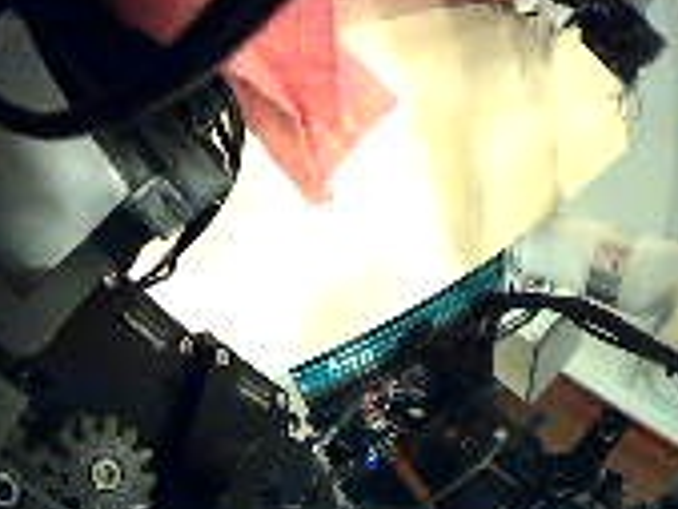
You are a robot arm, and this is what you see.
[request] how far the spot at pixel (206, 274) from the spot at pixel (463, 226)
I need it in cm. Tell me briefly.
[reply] About 23.1 cm apart.
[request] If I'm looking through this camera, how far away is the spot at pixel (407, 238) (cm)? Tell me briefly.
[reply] It's roughly 26.0 cm from the lens.
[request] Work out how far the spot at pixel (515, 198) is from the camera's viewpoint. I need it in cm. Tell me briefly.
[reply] 31.2 cm, roughly.
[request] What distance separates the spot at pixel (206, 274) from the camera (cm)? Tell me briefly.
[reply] Depth: 19.7 cm.
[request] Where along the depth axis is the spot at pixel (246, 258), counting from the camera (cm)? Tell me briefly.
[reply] About 20.5 cm from the camera.
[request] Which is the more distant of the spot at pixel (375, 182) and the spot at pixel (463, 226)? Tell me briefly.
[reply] The spot at pixel (463, 226) is the more distant one.
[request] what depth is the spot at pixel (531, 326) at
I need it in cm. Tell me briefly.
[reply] Estimated at 103.8 cm.
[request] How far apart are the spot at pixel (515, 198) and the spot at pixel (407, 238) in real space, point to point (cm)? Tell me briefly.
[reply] Somewhere around 15.5 cm.
